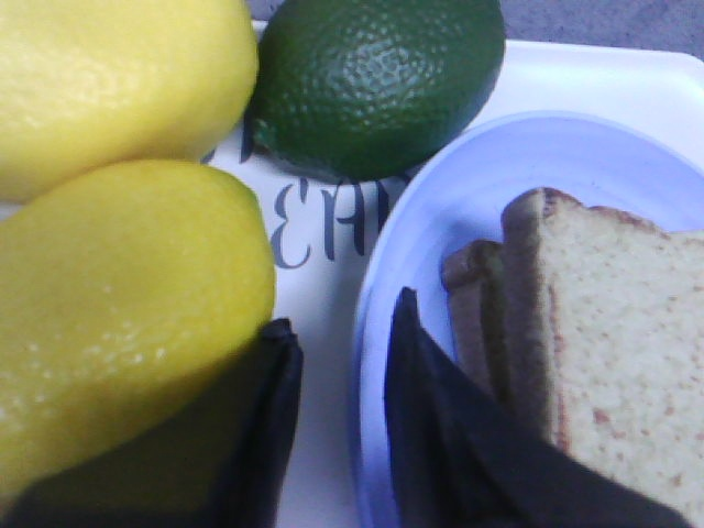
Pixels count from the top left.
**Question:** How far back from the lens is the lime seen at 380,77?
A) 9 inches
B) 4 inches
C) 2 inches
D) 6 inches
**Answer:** D

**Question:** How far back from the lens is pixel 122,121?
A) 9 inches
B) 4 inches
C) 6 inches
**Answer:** B

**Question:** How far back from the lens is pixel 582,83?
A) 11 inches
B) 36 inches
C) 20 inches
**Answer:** A

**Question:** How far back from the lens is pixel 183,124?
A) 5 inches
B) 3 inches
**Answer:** A

